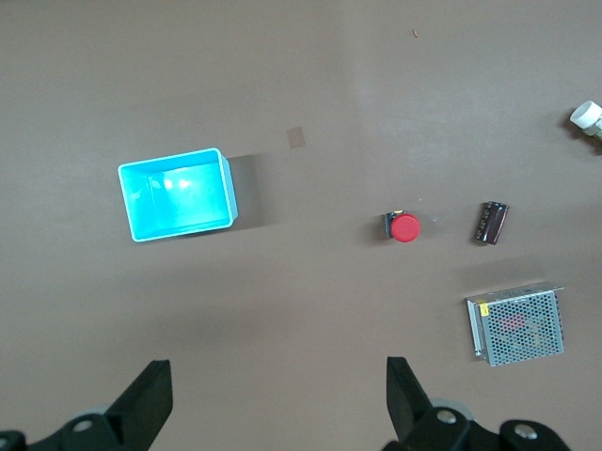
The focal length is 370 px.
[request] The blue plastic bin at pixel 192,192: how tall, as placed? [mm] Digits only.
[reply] 67
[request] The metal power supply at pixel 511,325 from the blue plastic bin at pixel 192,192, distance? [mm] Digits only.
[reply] 520
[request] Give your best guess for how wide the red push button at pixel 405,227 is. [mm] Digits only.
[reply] 38
